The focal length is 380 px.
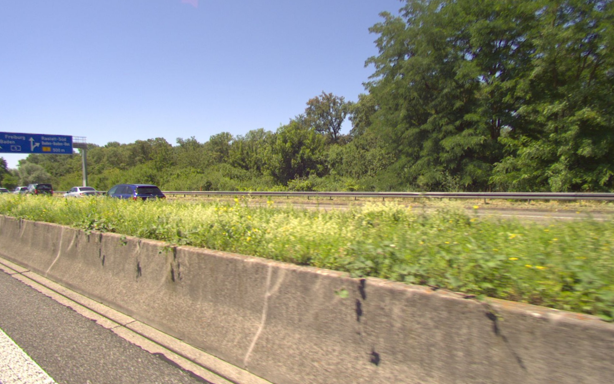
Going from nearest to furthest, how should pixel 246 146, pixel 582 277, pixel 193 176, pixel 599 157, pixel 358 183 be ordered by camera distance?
pixel 582 277 → pixel 599 157 → pixel 358 183 → pixel 193 176 → pixel 246 146

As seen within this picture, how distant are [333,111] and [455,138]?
2068 inches

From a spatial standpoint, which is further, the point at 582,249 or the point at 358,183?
the point at 358,183

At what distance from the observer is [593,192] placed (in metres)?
20.3

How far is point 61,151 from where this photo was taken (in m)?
54.0

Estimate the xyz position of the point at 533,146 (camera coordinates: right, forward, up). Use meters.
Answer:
(11.29, 19.81, 2.25)

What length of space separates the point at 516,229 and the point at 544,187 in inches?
778

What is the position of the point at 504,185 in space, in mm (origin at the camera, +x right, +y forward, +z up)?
(11672, 23536, 398)

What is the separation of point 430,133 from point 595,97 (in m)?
8.62

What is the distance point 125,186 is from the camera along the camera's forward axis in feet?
166

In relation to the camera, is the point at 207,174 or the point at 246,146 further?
the point at 246,146

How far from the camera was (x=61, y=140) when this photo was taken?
53998mm

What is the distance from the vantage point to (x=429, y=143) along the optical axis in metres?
24.1

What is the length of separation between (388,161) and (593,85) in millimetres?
13503

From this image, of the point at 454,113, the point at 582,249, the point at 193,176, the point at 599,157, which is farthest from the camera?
the point at 193,176

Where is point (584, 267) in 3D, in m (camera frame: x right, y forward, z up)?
(1.63, 2.38, -0.43)

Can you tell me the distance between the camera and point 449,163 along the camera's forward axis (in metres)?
24.3

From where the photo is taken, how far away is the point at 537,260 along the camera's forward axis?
2.42m

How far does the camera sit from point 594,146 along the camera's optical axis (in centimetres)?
1944

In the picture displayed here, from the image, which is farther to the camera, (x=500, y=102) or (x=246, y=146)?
(x=246, y=146)

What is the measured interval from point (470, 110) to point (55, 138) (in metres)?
55.1

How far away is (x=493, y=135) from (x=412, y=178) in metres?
5.72

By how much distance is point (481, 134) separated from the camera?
74.1ft
